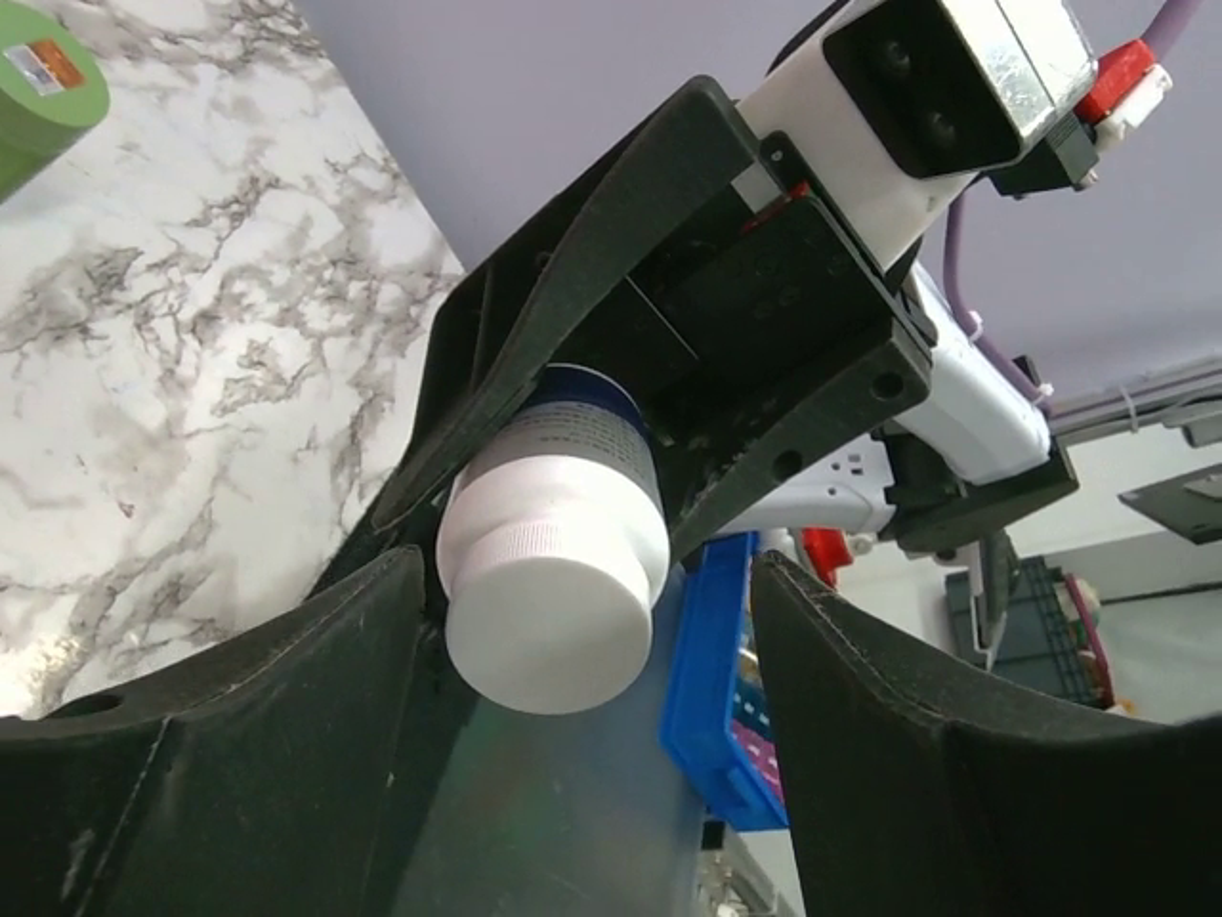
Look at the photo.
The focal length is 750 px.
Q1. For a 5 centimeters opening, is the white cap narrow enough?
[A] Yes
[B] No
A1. [A] Yes

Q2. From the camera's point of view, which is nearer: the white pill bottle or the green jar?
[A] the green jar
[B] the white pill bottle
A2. [B] the white pill bottle

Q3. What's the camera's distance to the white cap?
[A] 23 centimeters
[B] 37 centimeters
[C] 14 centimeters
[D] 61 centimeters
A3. [C] 14 centimeters

